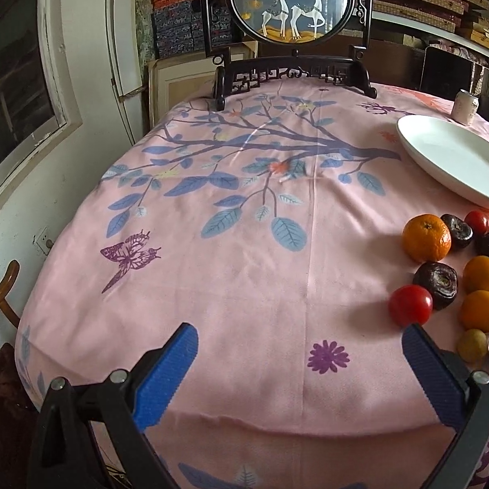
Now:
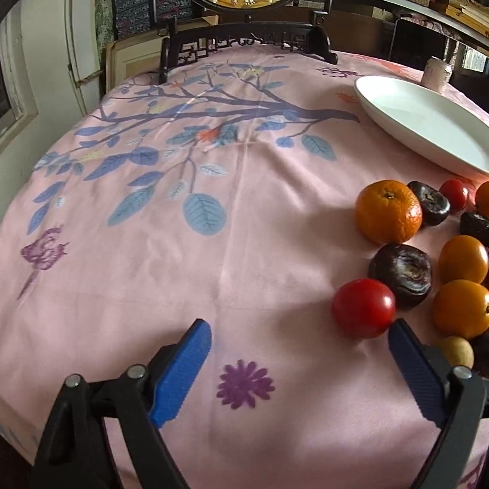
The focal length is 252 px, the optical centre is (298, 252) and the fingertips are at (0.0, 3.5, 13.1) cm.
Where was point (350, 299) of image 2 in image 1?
[401, 299]
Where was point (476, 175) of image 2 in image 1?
out of view
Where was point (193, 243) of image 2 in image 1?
[283, 256]
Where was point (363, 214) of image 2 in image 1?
[409, 240]
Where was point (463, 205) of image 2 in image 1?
[483, 232]
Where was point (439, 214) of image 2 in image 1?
[464, 240]
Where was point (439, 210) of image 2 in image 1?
[464, 236]
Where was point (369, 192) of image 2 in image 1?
[413, 223]
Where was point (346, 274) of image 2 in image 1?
[397, 282]
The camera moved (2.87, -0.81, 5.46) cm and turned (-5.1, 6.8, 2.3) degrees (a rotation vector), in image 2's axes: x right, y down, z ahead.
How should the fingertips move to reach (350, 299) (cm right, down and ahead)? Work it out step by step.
In image 1: (401, 299)
Lens distortion: too large to triangulate
Estimated depth ≈ 11.4 cm
Right of the camera = (x − centre x) × depth ÷ focal length = (350 − 298) × 11.4 ÷ 252 = 2.4 cm
Down from the camera = (y − centre y) × depth ÷ focal length = (299 − 252) × 11.4 ÷ 252 = 2.1 cm
From the fingertips = (right, down, depth) − fingertips = (2.4, 2.1, 11.4) − (0.0, 3.5, 13.1) = (2.4, -1.4, -1.7) cm
Between the fingers? maybe
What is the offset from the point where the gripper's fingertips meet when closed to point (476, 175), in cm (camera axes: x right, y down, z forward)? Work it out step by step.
In image 1: out of view, so can't triangulate
Estimated depth ≈ 19.7 cm
Right of the camera ≈ 17.8 cm
Down from the camera ≈ -7.7 cm
From the fingertips = (right, down, depth) − fingertips = (17.8, -7.7, 19.7) − (0.0, 3.5, 13.1) = (17.8, -11.2, 6.6) cm
Between the fingers? no
